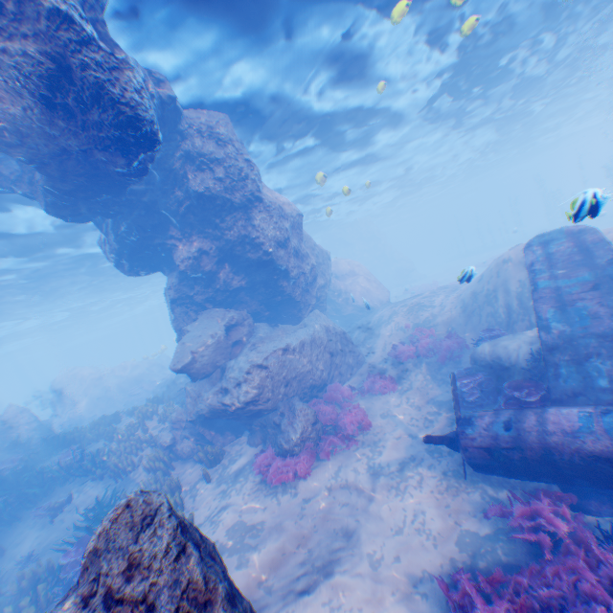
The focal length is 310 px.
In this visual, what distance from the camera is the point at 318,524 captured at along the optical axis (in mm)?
7426

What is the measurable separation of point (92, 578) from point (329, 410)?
31.1 ft

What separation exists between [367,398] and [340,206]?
1165 inches

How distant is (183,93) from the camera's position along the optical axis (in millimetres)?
10570

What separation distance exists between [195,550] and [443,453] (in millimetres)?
7639

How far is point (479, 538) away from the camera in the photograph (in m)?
6.03

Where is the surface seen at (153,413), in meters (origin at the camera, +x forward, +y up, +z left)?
(15.67, -5.46, 7.81)

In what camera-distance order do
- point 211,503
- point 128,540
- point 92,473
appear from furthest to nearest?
point 92,473
point 211,503
point 128,540

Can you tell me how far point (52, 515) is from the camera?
10898 millimetres

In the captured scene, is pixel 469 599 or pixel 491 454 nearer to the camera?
pixel 469 599

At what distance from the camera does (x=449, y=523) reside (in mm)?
6535

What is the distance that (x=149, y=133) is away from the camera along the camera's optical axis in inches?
274

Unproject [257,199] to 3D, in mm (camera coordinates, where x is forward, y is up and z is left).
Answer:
(12445, 4336, 2003)

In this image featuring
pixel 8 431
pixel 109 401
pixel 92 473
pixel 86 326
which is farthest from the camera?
pixel 86 326

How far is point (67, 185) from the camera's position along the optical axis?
856 centimetres

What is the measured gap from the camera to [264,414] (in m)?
11.4

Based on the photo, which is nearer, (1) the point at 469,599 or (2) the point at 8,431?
(1) the point at 469,599

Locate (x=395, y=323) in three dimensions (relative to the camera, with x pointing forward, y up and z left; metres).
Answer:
(17.02, -0.93, -4.92)

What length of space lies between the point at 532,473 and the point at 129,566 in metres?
7.19

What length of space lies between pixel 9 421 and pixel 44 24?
24.1m

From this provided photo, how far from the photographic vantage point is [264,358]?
36.7 ft

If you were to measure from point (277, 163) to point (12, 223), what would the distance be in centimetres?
1381

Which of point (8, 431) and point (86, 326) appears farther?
point (86, 326)
